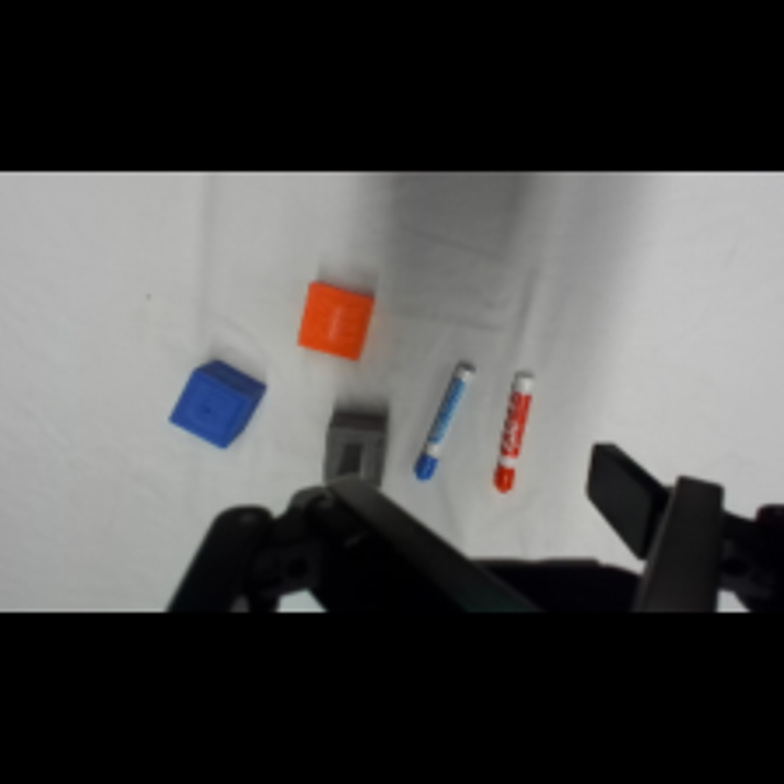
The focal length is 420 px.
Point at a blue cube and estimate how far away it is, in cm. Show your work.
Position in the image: (218, 400)
Endpoints: (186, 388), (249, 419)
Size in the image = √((249 − 186)² + (419 − 388)²) = 70 px
Actual size ≈ 5.9 cm
Distance from the camera = focal length × actual size ÷ size in the image = 420 × 5.9 ÷ 70 = 35.4 cm
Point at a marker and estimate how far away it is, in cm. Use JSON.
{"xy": [425, 467], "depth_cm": 43.3}
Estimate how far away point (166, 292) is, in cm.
39.7
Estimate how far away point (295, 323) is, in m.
0.407
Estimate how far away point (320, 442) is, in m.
0.436
